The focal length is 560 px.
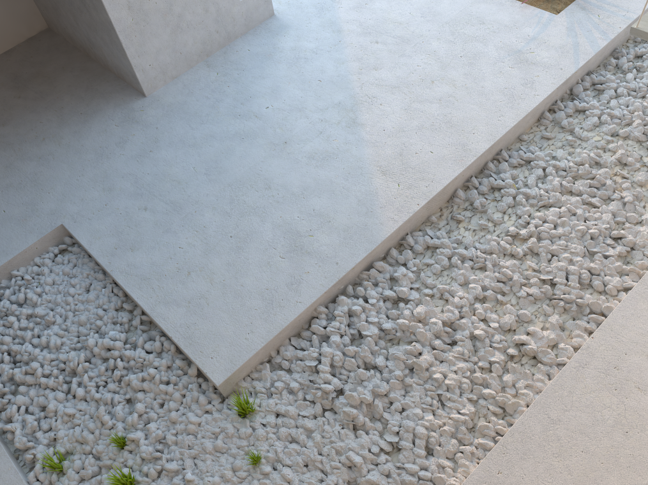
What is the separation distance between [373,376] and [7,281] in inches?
68.1

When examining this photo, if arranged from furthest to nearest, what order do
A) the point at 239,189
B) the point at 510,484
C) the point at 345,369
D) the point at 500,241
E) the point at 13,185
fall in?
the point at 13,185 → the point at 239,189 → the point at 500,241 → the point at 345,369 → the point at 510,484

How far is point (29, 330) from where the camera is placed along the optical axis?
2.36m

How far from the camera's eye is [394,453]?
1879 mm

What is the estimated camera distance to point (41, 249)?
2605mm

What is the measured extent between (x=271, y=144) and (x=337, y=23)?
39.6 inches

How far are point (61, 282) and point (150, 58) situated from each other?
1279 millimetres

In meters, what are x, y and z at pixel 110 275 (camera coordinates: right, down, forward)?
(-0.91, 0.14, 2.39)

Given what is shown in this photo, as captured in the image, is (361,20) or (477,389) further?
(361,20)

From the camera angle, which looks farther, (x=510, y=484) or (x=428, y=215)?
(x=428, y=215)

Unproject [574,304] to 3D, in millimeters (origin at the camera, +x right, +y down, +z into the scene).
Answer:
(946, 237, 2120)

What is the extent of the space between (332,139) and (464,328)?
1136 millimetres

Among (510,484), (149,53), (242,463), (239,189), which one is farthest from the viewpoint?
(149,53)

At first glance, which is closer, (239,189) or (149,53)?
(239,189)

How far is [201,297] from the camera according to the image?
2254mm

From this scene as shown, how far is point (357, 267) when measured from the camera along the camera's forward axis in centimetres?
228

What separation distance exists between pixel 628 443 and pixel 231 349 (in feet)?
4.55

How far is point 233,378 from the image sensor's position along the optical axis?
2.05 m

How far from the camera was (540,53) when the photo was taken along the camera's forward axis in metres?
2.94

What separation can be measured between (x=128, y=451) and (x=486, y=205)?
177 cm

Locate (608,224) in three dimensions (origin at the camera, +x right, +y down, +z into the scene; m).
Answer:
(1.17, -0.07, 2.34)

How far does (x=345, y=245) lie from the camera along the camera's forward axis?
2330 mm

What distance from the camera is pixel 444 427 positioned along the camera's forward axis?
189 centimetres
